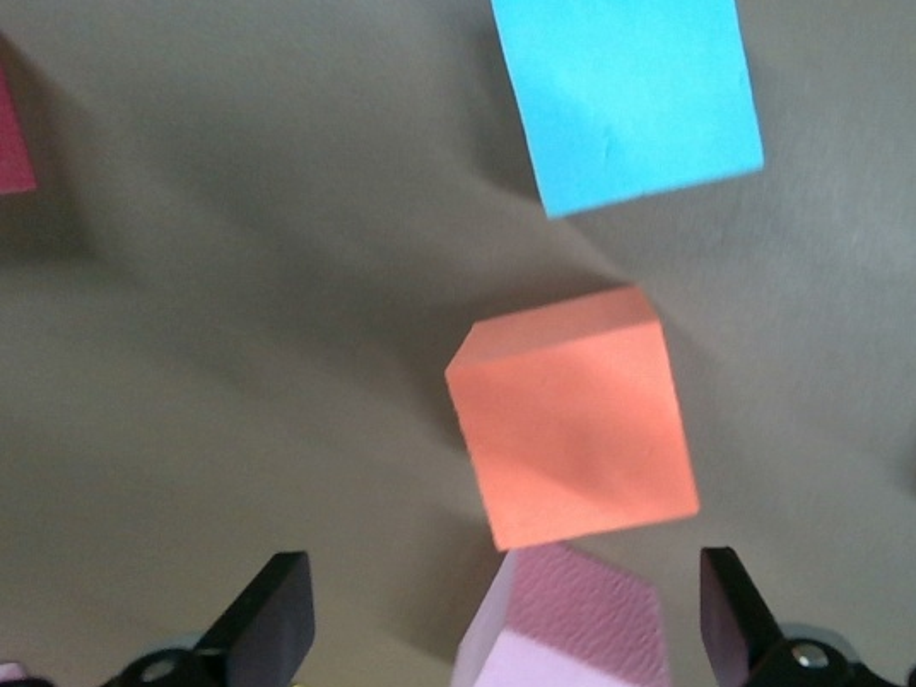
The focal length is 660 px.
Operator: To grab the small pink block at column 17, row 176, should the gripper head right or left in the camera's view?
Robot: left
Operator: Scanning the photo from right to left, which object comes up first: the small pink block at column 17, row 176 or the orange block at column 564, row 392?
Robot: the orange block
